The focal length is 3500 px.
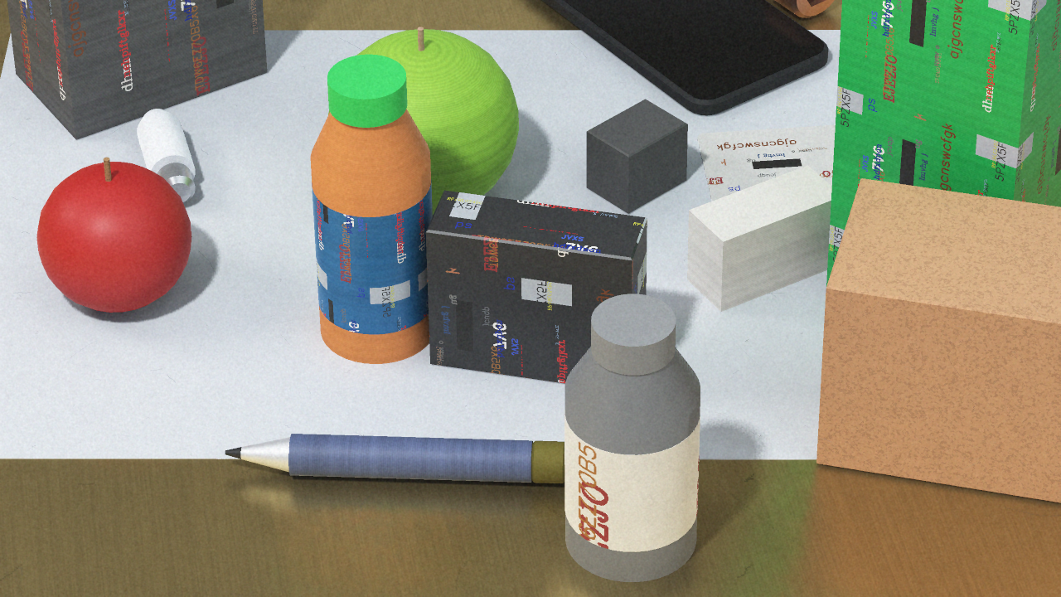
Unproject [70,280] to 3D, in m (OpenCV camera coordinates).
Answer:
(-0.182, -0.007, 1.382)

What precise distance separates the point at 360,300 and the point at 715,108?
22.4cm

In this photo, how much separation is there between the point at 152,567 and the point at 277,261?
188 mm

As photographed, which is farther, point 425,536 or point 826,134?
point 826,134

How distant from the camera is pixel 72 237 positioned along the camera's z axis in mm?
1374

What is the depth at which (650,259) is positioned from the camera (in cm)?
143.3

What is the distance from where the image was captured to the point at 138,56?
1.50m

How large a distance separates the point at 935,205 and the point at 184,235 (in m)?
0.30

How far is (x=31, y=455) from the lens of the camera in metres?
1.34

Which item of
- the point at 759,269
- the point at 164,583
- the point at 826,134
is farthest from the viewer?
the point at 826,134

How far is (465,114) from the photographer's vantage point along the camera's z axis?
1.41 metres

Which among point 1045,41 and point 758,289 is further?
point 758,289

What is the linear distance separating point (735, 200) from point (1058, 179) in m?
0.13

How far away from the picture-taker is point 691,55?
5.037 ft

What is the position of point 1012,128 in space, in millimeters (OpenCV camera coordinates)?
(181, -64, 1314)

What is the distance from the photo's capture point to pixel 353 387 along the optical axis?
4.495 feet

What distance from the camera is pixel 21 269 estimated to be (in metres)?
1.43
